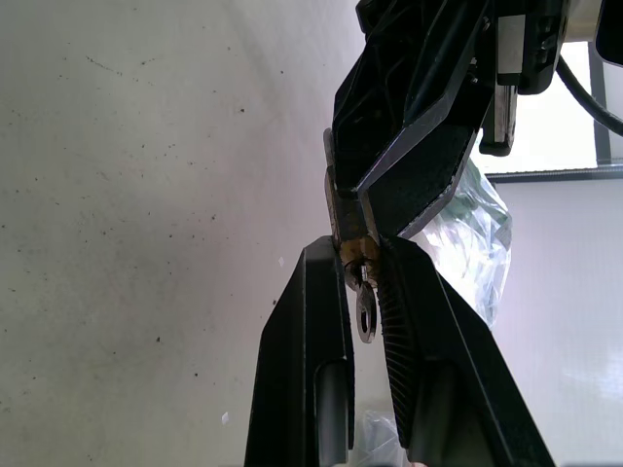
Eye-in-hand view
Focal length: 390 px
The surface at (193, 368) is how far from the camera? The depth is 16.6 cm.
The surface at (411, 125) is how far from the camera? The depth is 9.3 cm.
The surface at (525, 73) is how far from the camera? The depth is 11.5 cm.
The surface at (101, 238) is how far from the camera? The depth is 13.3 cm.
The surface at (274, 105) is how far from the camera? The depth is 24.5 cm.
